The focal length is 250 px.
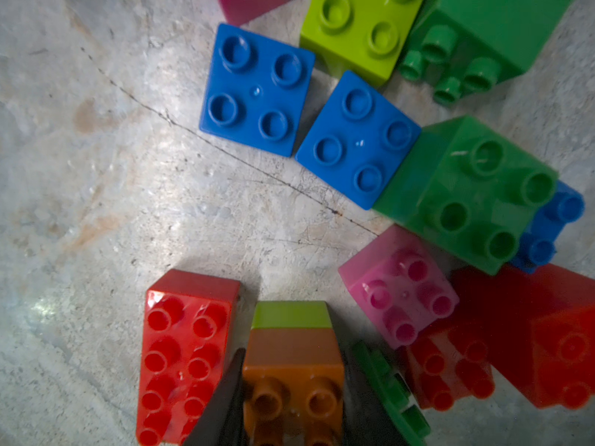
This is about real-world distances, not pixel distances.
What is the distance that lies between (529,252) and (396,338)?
54 millimetres

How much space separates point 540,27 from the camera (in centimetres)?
6.8

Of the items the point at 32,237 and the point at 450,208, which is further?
the point at 32,237

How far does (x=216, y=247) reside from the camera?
106 mm

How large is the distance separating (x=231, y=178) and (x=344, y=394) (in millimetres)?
82

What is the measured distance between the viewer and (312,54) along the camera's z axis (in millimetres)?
77

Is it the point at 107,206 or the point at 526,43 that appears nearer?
the point at 526,43

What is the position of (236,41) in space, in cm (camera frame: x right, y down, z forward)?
(-1.8, -5.0, 7.3)

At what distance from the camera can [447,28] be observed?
0.071m

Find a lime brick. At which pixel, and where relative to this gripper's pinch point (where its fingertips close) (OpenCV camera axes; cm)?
(291,314), offset (0.0, -1.5, 0.8)

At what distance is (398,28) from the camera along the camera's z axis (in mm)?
77

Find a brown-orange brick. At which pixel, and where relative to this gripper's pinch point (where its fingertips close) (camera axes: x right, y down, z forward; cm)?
(293, 358), offset (0.2, -1.0, -1.6)

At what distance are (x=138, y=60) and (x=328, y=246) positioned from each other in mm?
99

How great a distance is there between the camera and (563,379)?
0.269 ft

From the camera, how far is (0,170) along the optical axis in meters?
0.094

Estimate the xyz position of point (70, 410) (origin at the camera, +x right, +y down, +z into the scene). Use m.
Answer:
(-0.111, 0.086, 0.119)

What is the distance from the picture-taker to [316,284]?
0.113 m
